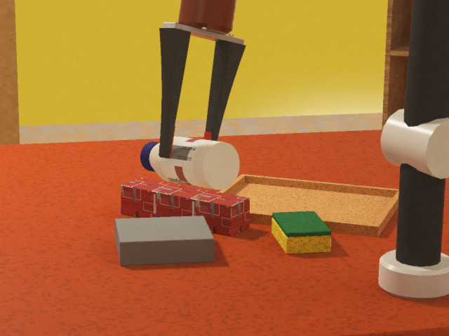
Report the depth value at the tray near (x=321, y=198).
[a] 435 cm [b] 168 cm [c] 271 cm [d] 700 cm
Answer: [b]
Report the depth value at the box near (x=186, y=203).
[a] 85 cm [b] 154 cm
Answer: [b]
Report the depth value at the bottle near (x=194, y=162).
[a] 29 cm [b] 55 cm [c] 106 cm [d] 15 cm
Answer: [c]
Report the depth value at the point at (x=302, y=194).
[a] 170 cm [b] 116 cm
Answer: [a]
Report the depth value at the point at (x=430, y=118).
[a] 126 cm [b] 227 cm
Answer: [a]
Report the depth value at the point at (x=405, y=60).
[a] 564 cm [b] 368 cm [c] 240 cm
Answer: [b]
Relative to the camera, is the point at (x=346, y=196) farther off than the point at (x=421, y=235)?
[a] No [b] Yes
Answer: [b]
